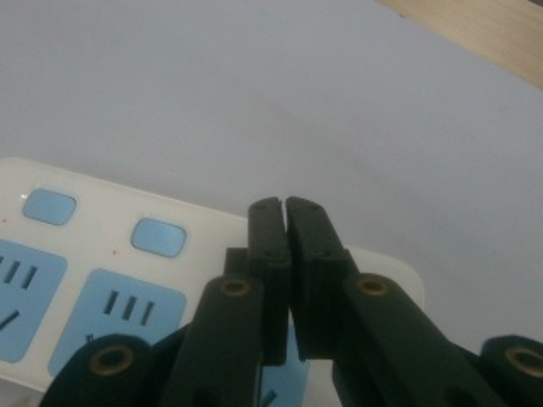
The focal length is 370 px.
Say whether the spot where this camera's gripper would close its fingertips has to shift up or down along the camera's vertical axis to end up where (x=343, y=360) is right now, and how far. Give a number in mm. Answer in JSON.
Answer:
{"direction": "down", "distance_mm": 24}

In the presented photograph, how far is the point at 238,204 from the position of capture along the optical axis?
0.544ft

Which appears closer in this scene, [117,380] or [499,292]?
[117,380]

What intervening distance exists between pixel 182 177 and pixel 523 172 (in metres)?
0.163

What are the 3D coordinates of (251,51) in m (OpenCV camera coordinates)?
(-0.011, -0.083, 0.201)

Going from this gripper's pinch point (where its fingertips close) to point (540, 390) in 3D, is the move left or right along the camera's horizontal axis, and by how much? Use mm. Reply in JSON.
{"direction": "right", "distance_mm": 33}

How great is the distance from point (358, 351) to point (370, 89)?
0.163 metres

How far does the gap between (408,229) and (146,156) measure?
124mm

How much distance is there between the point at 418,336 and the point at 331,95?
6.14 inches

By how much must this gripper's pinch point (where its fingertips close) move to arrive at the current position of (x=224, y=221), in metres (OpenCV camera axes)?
(-0.019, 0.000, 0.018)

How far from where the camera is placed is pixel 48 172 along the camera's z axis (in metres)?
0.133

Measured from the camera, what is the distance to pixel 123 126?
17.7 centimetres

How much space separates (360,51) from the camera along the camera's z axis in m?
0.207

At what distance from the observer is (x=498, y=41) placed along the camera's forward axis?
0.245 metres

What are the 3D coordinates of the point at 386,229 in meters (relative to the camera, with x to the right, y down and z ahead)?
(0.050, 0.012, 0.166)

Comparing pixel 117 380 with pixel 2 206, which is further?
pixel 2 206

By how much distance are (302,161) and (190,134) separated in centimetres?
5.6

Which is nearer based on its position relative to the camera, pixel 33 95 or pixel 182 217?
pixel 182 217

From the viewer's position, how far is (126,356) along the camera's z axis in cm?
5.5

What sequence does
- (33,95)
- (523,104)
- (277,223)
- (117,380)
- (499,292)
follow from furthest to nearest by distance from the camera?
(523,104) → (33,95) → (499,292) → (277,223) → (117,380)

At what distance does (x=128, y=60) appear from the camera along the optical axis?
0.193 metres

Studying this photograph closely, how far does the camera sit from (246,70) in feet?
0.643

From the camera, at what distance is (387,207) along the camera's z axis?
171mm

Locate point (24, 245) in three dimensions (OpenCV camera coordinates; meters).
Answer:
(-0.085, 0.014, 0.121)

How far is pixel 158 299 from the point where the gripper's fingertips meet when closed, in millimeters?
46

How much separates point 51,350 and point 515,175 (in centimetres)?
20.7

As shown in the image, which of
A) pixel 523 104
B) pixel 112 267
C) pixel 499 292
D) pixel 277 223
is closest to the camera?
pixel 277 223
